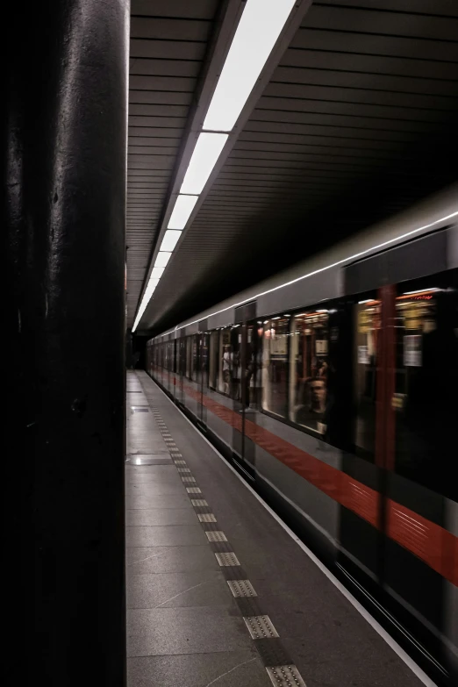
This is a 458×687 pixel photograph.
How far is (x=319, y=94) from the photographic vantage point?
421 centimetres

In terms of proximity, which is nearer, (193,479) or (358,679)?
(358,679)

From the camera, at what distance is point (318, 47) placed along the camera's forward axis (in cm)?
351

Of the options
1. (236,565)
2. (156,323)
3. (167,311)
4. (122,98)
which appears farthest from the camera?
(156,323)

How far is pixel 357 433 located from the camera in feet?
12.8

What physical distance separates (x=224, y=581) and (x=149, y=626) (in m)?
0.77

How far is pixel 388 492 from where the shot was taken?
340 centimetres

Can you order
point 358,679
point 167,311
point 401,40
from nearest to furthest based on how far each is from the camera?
point 358,679, point 401,40, point 167,311

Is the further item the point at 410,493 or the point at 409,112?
the point at 409,112

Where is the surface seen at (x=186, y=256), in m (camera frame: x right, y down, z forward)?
(-0.80, -1.63, 11.31)

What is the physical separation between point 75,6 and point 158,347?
83.4 feet

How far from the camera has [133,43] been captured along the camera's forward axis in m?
3.51

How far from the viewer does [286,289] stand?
5.68 metres

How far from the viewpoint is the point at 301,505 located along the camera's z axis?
16.7 feet

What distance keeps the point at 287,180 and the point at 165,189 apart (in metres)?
1.41

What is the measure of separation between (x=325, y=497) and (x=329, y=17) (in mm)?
3161

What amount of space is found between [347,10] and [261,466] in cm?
460

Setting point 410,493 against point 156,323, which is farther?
point 156,323

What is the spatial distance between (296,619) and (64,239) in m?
3.09

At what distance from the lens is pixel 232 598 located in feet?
12.3

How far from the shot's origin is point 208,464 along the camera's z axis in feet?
27.0

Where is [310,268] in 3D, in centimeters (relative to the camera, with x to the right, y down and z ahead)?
(72, -67, 537)

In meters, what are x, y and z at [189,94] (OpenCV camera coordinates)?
(-0.28, -1.75, 4.22)
